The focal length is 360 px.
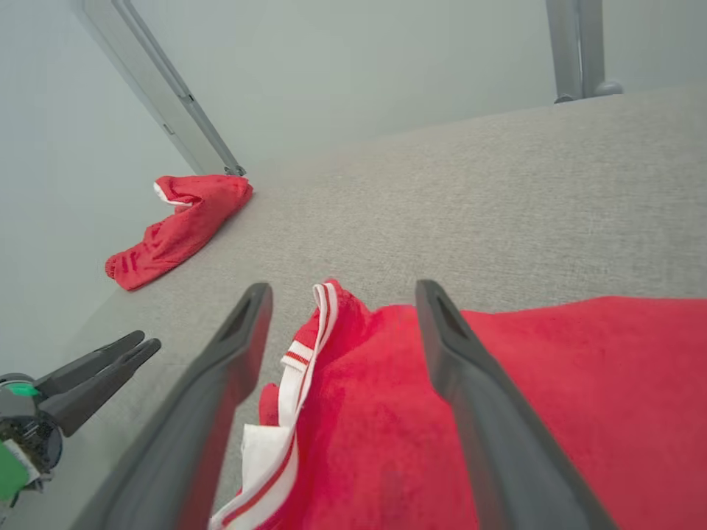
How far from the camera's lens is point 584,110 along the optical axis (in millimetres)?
335

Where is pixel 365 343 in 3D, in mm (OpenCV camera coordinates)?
(7, 44, 205)

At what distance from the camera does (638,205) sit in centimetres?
22.1

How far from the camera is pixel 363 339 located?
21.2 cm

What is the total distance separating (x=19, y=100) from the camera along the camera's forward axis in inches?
29.81

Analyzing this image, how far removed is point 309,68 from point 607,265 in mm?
813

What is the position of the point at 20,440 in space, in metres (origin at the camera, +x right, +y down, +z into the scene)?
(-0.200, 0.106, 0.198)

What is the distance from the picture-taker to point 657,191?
22.3 cm

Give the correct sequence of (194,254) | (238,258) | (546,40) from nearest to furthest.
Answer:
(238,258) → (194,254) → (546,40)

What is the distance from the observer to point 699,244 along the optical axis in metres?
0.189

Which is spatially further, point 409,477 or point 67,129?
point 67,129

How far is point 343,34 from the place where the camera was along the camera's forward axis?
2.415ft

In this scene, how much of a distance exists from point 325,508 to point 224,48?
103.5 centimetres

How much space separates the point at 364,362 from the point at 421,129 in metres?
0.362

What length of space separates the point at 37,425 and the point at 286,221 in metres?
0.276

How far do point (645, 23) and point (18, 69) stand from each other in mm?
1211

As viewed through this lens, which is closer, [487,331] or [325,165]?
[487,331]

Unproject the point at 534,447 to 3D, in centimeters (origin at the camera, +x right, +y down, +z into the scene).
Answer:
(3.1, 3.1, 6.3)

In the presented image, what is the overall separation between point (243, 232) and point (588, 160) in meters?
0.353

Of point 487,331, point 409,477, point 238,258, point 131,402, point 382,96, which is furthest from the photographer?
point 382,96

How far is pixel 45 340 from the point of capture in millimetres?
862

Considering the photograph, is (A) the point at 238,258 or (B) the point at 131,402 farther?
(A) the point at 238,258

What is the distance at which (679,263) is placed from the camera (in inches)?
7.33
